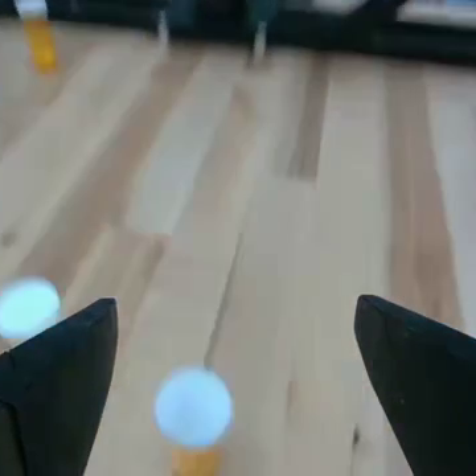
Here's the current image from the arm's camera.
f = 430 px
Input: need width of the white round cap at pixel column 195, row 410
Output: Approximately 0.026 m.
